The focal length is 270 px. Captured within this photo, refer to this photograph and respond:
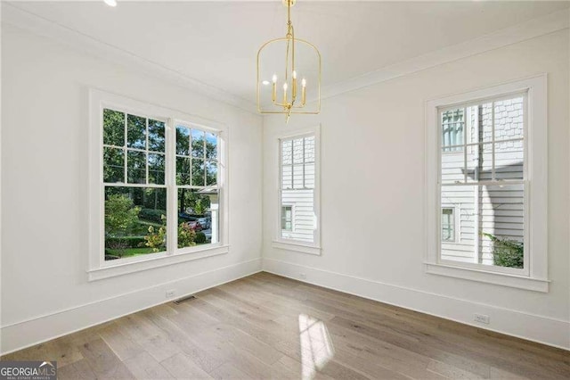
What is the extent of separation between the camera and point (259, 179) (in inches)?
199

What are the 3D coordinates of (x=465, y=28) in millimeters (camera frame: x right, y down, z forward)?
(1811, -1615, 2674)

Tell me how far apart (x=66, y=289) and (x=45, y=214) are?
796 millimetres

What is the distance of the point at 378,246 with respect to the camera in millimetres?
3617

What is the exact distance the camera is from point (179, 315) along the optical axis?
3172mm

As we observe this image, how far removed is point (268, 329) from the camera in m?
2.85

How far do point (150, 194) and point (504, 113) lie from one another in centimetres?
430

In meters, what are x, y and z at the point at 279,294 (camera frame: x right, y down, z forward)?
(-0.08, 1.50, 3.83)

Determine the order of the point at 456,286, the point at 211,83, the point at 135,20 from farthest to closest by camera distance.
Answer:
the point at 211,83 → the point at 456,286 → the point at 135,20

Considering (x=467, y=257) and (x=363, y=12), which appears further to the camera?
(x=467, y=257)

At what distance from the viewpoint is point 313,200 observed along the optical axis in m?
4.41

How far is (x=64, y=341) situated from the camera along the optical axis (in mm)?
2590

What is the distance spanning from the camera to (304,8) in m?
2.38

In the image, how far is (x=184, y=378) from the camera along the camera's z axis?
6.84 ft

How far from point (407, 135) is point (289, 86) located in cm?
187

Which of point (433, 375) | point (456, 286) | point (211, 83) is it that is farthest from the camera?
point (211, 83)

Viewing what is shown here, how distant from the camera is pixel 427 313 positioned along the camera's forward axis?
319cm

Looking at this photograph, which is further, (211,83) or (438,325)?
(211,83)

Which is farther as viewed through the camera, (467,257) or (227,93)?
(227,93)

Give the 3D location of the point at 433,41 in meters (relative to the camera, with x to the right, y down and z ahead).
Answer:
(1.61, -1.61, 2.89)

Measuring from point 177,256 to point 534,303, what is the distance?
4.11 meters

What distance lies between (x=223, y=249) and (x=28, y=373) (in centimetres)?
250

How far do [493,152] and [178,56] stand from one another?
3.78 meters
